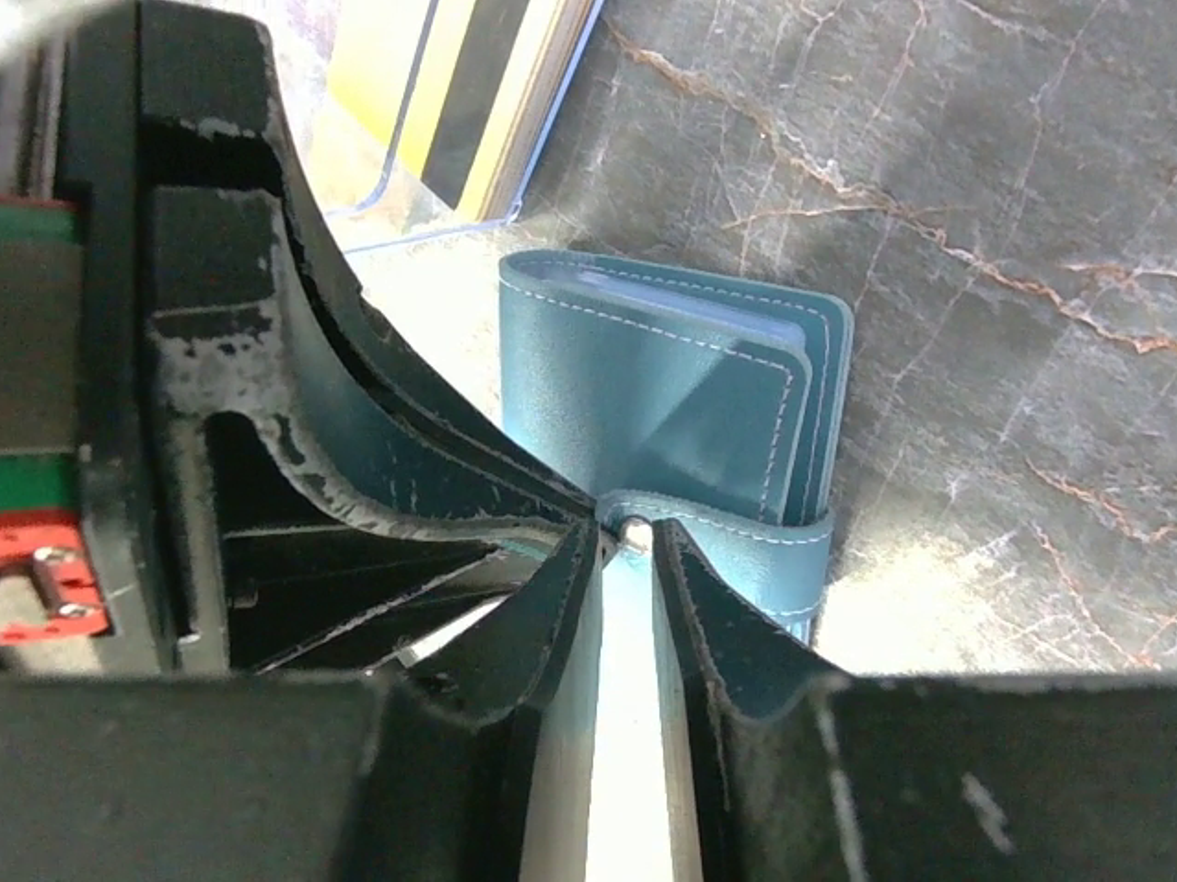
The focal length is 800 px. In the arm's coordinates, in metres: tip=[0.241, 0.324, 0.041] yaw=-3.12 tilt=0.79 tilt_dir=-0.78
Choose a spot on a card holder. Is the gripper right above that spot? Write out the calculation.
Card holder: at (673, 365)
Spot straight below the gripper: (715, 478)
Gap right in the image ≈ 0.004 m
Gap up in the image ≈ 0.030 m
Image right, in the arm's axes = (cos(yaw), sin(yaw)) = (cos(-3.12), sin(-3.12)) = (-1.000, -0.022)
Image up, in the arm's axes = (-sin(yaw), cos(yaw)) = (0.022, -1.000)
Move = gap right * image right + gap up * image up = 0.004 * (-1.000, -0.022) + 0.030 * (0.022, -1.000) = (-0.003, -0.030) m
Goal = tip + move = (0.241, 0.324) + (-0.003, -0.030) = (0.238, 0.294) m
Distance to move = sqrt((-0.003)^2 + (-0.030)^2) = 0.030 m
Lined up (within 0.02 m)? 0.030 >= 0.02, so no
